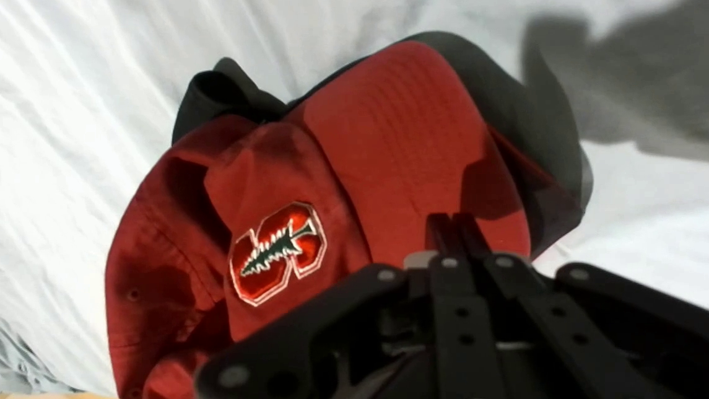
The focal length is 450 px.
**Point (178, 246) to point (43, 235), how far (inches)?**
19 in

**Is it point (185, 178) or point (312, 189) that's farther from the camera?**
point (185, 178)

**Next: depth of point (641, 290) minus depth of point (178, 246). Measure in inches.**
-6 in

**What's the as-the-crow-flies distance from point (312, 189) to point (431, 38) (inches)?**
4 in

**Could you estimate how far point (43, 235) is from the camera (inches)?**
24 in

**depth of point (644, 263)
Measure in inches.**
9 in

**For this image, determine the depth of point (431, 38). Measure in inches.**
9 in

